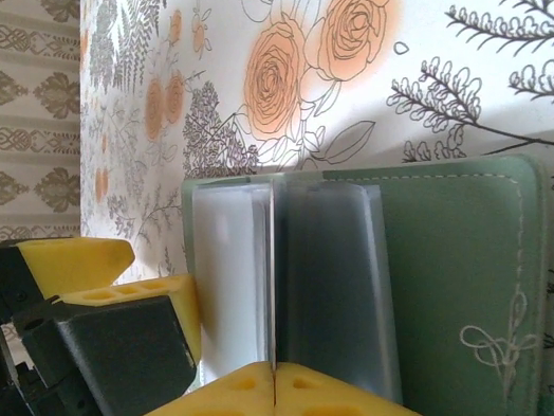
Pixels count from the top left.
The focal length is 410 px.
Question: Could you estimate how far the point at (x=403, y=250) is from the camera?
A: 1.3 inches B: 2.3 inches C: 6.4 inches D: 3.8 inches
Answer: D

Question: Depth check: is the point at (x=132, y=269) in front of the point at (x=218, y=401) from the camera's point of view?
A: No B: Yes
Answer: A

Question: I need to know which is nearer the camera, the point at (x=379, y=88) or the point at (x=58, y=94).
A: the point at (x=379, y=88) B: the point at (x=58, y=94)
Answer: A

